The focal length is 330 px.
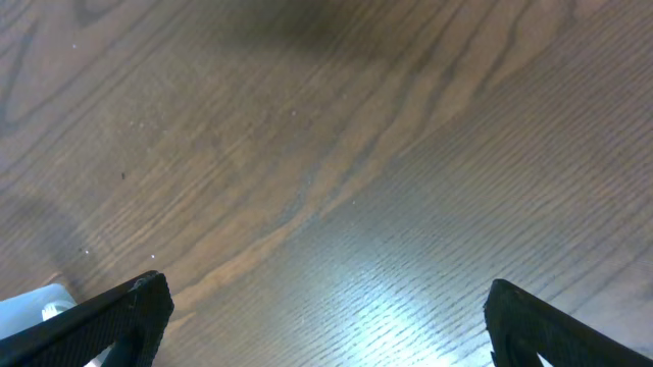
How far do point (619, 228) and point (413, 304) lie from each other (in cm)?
14.8

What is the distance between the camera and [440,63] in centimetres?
23.1

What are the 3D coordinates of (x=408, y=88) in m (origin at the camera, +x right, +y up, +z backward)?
(0.061, 0.067, -0.236)

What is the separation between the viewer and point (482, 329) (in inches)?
9.57

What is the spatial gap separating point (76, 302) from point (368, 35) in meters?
0.349

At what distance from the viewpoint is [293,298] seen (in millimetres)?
267

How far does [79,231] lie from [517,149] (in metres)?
0.370

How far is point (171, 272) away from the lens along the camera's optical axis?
285mm

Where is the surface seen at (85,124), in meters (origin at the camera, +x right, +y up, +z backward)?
(-0.208, 0.050, -0.287)

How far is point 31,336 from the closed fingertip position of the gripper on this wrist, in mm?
65

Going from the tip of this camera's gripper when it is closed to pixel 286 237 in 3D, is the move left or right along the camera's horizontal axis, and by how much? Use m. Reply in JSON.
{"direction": "left", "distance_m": 0.029}

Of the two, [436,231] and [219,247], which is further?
[219,247]

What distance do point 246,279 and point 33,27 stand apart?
0.288 metres

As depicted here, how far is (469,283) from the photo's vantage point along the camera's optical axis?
0.241 metres

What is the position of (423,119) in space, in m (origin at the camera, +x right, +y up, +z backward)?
(0.072, 0.045, -0.236)

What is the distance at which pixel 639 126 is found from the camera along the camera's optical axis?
8.38 inches

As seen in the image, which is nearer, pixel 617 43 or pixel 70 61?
pixel 617 43

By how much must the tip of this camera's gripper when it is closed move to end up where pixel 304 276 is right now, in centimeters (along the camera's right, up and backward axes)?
(-1.5, -4.1, -16.9)

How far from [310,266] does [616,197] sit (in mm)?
218

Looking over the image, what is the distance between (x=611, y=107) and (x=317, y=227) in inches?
8.46

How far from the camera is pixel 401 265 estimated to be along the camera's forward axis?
24.9 cm

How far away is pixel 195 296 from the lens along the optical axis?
283 millimetres

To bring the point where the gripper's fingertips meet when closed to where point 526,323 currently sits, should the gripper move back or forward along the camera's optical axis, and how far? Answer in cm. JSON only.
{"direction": "back", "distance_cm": 2.0}

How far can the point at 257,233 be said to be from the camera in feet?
0.877

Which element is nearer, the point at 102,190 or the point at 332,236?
the point at 332,236
